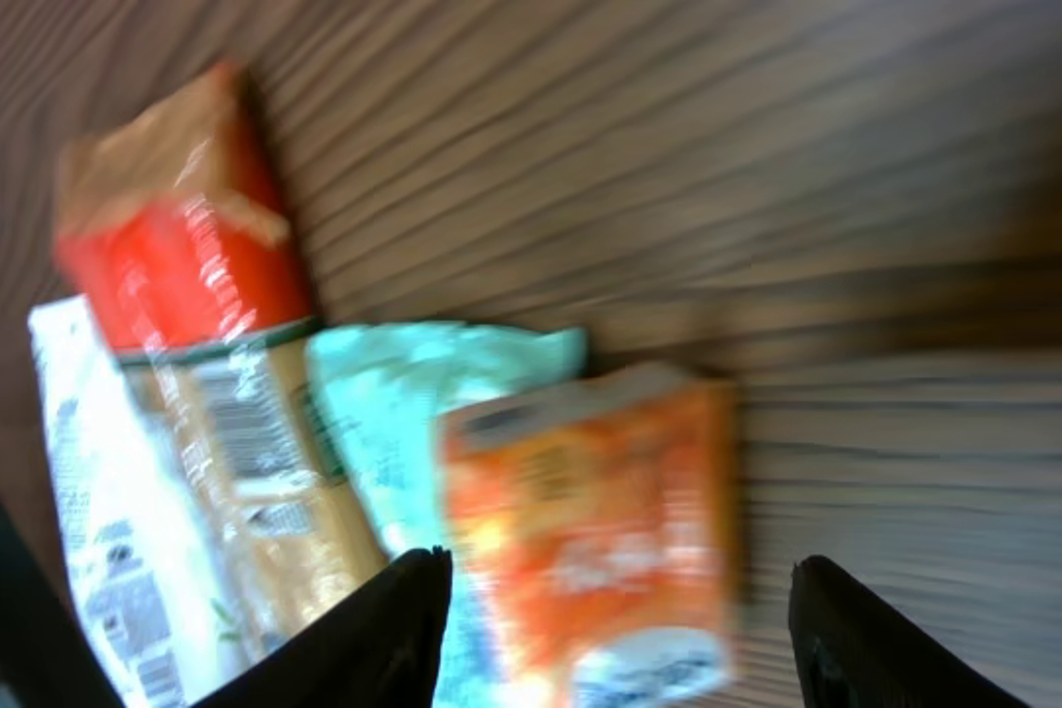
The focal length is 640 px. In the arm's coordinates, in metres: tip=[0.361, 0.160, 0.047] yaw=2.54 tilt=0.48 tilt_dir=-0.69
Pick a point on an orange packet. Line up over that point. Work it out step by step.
Orange packet: at (589, 461)
Spot straight below the gripper: (701, 473)
Gap right in the picture ≈ -0.015 m
Gap up in the picture ≈ 0.006 m
Picture right, in the arm's axes = (cos(yaw), sin(yaw)) = (cos(2.54), sin(2.54)) = (-0.824, 0.566)
Picture up, in the arm's axes = (-sin(yaw), cos(yaw)) = (-0.566, -0.824)
Move = gap right * picture right + gap up * picture up = -0.015 * (-0.824, 0.566) + 0.006 * (-0.566, -0.824) = (0.009, -0.013) m
New position = tip + move = (0.361, 0.160) + (0.009, -0.013) = (0.370, 0.147) m
Length of the move = sqrt(0.009^2 + (-0.013)^2) = 0.016 m
Lined up before the move (within 0.02 m)? 0.016 < 0.02, so yes
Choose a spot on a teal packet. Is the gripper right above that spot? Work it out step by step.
Teal packet: at (396, 374)
Spot straight below the gripper: (701, 473)
Gap right in the picture ≈ -0.082 m
Gap up in the picture ≈ 0.002 m
Picture right, in the arm's axes = (cos(yaw), sin(yaw)) = (cos(2.54), sin(2.54)) = (-0.824, 0.566)
Picture up, in the arm's axes = (-sin(yaw), cos(yaw)) = (-0.566, -0.824)
Move = gap right * picture right + gap up * picture up = -0.082 * (-0.824, 0.566) + 0.002 * (-0.566, -0.824) = (0.066, -0.048) m
New position = tip + move = (0.361, 0.160) + (0.066, -0.048) = (0.427, 0.112) m
Length of the move = sqrt(0.066^2 + (-0.048)^2) = 0.082 m
Lined up (within 0.02 m)? 0.082 >= 0.02, so no
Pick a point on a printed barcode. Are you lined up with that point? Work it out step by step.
Printed barcode: at (246, 412)
Spot straight below the gripper: (701, 473)
Gap right in the picture ≈ -0.139 m
Gap up in the picture ≈ -0.020 m, after correcting for the viewing angle (in raw pixels, the point is above the landing spot)
Picture right, in the arm's axes = (cos(yaw), sin(yaw)) = (cos(2.54), sin(2.54)) = (-0.824, 0.566)
Picture up, in the arm's axes = (-sin(yaw), cos(yaw)) = (-0.566, -0.824)
Move = gap right * picture right + gap up * picture up = -0.139 * (-0.824, 0.566) + (-0.020) * (-0.566, -0.824) = (0.126, -0.062) m
New position = tip + move = (0.361, 0.160) + (0.126, -0.062) = (0.487, 0.098) m
Length of the move = sqrt(0.126^2 + (-0.062)^2) = 0.140 m
Lined up (within 0.02 m)? 0.140 >= 0.02, so no
